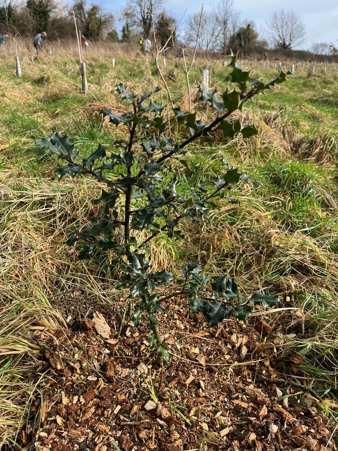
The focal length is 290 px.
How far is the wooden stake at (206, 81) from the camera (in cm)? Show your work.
Edge pixels: (205, 69), (205, 90)
Physical span ≈ 34.5 cm
Apparent span = 90 - 69 = 21 px
Distance from the camera = focal length * physical span / apparent span = 290 * 34.5 / 21 = 476.4 cm
